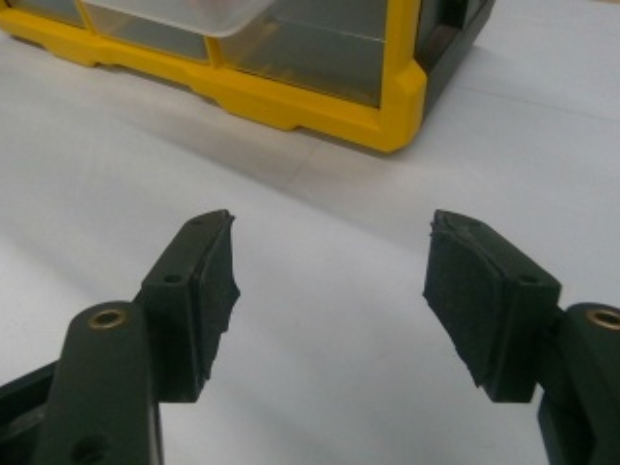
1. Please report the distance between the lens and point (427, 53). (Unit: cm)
Roughly 21 cm.
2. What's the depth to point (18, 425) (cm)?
Close to 6 cm.
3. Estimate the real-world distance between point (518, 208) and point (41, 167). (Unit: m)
My estimate is 0.28 m.
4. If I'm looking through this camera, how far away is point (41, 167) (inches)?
Point (41, 167) sits about 10 in away.
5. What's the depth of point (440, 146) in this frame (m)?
The camera is 0.25 m from point (440, 146).
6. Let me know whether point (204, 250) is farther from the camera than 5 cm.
yes
